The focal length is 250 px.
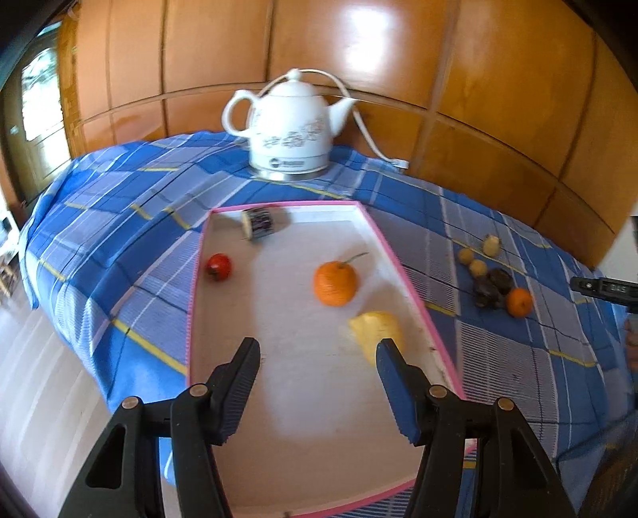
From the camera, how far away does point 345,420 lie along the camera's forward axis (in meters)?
0.156

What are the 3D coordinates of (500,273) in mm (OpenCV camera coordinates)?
(257, -6, 273)

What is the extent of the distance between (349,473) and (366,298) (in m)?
0.160

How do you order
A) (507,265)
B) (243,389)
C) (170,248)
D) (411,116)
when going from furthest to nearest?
(411,116) > (507,265) > (170,248) > (243,389)

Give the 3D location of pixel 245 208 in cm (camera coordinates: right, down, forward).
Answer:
(-8.6, -8.3, 27.7)

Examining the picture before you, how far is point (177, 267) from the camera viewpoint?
241 millimetres

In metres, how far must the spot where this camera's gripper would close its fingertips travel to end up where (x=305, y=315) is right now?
0.085

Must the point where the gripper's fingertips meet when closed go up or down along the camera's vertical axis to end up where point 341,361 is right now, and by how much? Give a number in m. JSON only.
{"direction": "down", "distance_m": 0.032}

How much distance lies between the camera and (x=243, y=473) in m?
0.120

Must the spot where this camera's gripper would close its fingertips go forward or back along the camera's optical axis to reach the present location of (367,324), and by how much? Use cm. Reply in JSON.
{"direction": "forward", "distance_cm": 5.1}

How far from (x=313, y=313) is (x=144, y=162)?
59.6 cm

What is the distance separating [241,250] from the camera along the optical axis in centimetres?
26.3

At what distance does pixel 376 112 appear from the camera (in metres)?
0.441

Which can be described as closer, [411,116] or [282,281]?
[282,281]

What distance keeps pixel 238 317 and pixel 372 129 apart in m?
0.496

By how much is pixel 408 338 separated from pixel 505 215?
507 mm

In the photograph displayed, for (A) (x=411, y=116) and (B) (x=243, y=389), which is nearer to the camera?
(B) (x=243, y=389)

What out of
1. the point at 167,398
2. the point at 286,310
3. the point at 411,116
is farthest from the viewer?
the point at 411,116

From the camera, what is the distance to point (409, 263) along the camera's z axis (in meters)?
0.283

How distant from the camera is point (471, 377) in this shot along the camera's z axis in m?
0.185

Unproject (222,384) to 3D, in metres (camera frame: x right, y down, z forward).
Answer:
(-0.034, 0.039, 0.079)

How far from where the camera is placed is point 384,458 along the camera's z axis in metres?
0.136

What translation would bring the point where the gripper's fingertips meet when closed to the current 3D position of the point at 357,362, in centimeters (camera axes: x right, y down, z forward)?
(3.3, 3.4, 5.9)

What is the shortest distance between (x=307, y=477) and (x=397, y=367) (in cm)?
11.0

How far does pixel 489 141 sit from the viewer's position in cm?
38.4

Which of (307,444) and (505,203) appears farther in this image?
(505,203)

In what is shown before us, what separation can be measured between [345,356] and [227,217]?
209 mm
